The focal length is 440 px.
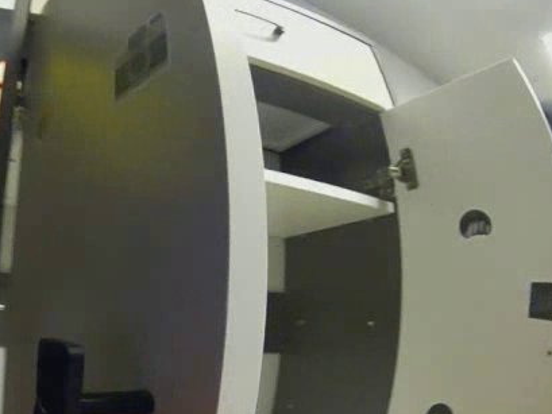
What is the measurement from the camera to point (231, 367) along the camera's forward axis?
10.7cm

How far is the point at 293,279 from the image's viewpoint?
63.0cm

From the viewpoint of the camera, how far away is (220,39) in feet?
0.45

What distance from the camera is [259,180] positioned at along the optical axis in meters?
0.13
